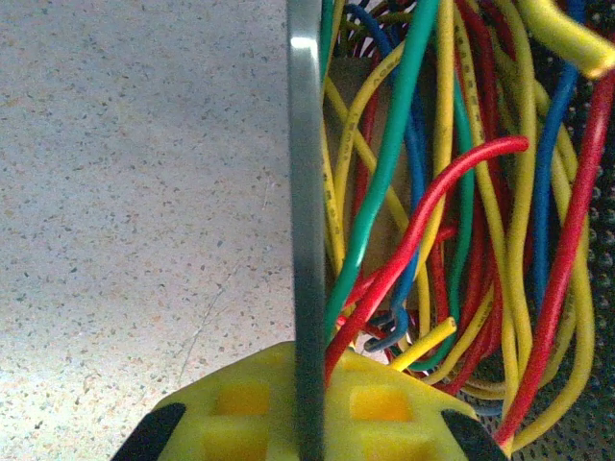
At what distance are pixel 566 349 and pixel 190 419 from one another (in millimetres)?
128

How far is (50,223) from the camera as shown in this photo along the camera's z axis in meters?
0.23

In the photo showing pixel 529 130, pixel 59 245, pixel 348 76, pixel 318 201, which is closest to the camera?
pixel 318 201

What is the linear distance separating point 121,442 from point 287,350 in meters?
0.21

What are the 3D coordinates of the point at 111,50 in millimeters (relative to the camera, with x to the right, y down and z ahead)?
(-125, -115, 236)

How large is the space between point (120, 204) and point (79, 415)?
5.32 inches

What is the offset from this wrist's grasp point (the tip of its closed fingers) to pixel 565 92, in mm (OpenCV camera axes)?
(80, -77, 23)

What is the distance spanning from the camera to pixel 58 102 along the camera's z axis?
0.23 meters

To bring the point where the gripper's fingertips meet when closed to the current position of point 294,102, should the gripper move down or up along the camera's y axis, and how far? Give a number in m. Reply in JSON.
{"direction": "up", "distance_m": 0.049}

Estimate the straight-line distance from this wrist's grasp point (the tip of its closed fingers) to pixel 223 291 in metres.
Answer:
0.16

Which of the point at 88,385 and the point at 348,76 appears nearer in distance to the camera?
the point at 348,76

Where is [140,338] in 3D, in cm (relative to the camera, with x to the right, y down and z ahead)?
(-10.6, 6.9, 23.6)

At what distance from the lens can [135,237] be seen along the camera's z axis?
0.24 m

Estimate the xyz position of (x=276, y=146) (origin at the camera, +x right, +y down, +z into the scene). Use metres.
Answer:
(-0.020, -0.055, 0.245)

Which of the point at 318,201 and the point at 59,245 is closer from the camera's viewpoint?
the point at 318,201

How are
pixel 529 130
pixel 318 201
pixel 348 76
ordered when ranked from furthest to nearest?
pixel 348 76 > pixel 529 130 > pixel 318 201

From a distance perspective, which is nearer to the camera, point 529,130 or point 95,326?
point 529,130

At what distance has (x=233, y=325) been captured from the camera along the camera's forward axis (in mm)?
241

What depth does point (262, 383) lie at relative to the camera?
72mm

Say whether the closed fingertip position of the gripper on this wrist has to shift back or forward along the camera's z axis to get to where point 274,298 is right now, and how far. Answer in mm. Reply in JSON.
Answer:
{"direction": "forward", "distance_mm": 150}

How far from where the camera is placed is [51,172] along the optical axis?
233 millimetres

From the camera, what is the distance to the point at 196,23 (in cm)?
24.1

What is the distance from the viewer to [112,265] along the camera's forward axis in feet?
0.77

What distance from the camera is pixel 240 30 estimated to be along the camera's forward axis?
24.4cm

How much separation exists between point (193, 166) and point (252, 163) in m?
0.04

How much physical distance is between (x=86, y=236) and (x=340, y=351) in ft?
0.70

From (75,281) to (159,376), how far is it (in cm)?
8.0
